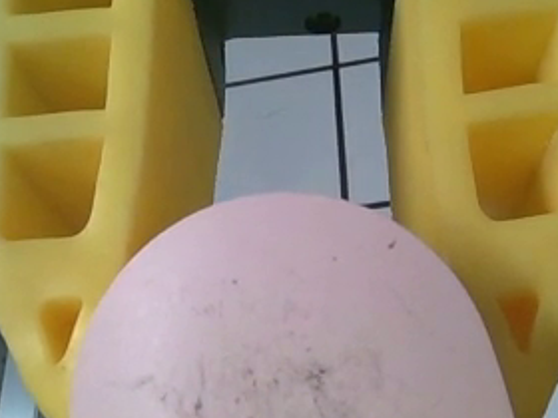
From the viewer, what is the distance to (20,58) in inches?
3.33

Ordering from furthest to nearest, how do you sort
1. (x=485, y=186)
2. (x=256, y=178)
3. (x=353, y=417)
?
(x=256, y=178) → (x=485, y=186) → (x=353, y=417)

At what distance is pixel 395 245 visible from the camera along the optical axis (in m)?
0.071

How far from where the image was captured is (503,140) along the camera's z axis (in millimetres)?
83

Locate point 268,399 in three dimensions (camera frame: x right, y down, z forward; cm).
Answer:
(-0.1, 1.6, 6.7)

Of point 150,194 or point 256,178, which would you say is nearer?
point 150,194

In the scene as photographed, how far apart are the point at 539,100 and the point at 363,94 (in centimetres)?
36.0

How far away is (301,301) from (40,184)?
35mm

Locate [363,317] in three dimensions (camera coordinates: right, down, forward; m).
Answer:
(0.007, 0.009, 0.069)

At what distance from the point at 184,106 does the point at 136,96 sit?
18 millimetres

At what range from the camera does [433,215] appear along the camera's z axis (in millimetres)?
82

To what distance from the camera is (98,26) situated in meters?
0.084

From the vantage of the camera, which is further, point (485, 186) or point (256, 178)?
point (256, 178)

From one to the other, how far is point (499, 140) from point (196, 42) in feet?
0.154

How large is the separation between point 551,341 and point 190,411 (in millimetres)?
37

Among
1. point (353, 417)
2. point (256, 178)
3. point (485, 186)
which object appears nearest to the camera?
point (353, 417)

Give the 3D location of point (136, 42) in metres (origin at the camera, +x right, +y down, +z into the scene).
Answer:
(-0.015, -0.018, 0.084)

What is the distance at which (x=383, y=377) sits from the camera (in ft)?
0.219

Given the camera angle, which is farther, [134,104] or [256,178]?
[256,178]

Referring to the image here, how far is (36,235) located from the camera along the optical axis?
8.7 cm

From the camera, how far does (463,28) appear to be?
8.2 centimetres

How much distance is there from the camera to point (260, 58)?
472 mm

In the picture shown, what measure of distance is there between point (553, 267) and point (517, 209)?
13 mm
